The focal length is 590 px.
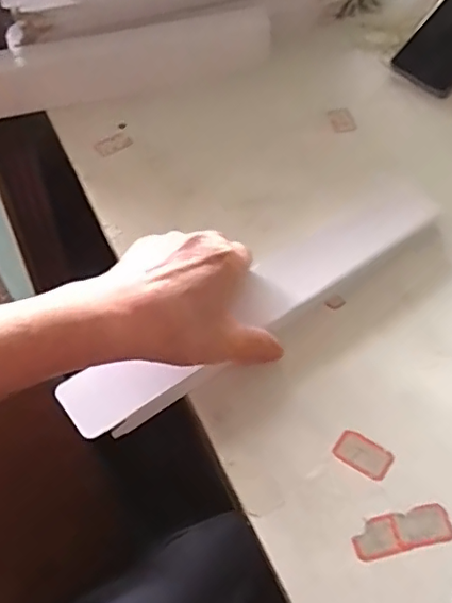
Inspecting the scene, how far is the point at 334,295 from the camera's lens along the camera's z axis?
0.460m

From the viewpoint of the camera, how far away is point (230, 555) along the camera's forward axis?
1.644 ft

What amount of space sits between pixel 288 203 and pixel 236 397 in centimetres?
19.3

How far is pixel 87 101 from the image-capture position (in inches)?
24.56

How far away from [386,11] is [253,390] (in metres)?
0.512

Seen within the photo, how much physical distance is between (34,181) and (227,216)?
0.347m

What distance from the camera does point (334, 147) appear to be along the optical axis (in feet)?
1.867

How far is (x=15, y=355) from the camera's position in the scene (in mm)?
324

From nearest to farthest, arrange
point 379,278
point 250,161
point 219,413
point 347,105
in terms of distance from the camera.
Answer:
point 219,413 → point 379,278 → point 250,161 → point 347,105

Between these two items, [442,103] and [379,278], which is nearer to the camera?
[379,278]

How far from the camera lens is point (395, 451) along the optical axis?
39.1 centimetres

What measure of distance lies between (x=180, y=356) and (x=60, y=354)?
0.246 ft

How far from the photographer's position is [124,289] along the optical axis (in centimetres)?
35.7

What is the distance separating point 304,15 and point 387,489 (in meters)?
0.527

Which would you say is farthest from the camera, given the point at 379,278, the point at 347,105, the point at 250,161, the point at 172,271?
the point at 347,105

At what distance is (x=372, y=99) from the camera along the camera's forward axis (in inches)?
24.19

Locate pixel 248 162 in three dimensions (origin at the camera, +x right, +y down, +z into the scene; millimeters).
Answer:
(21, -129, 555)

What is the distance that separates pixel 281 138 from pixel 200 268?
0.252 meters

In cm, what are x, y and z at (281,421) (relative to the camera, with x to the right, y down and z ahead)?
(3.8, 8.3, 40.6)

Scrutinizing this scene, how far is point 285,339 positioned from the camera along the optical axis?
1.449 ft

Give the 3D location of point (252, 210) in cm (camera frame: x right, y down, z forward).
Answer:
(2.3, -8.0, 52.4)
